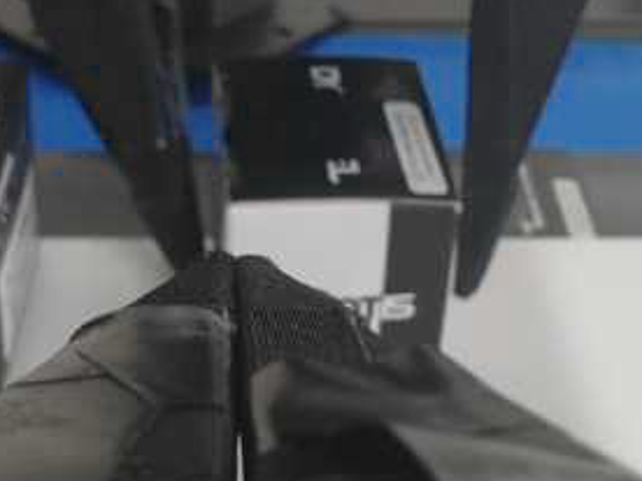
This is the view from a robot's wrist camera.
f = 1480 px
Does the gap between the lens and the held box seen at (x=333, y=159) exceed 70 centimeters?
No.
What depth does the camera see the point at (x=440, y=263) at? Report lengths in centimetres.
32.0
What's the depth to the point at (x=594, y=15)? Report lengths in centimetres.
88.0
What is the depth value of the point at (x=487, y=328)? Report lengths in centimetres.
36.5
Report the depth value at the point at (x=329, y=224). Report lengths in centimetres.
30.7
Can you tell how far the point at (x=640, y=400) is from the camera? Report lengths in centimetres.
34.6
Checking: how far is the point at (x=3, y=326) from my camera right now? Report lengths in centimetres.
32.3
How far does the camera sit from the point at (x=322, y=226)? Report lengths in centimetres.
30.7
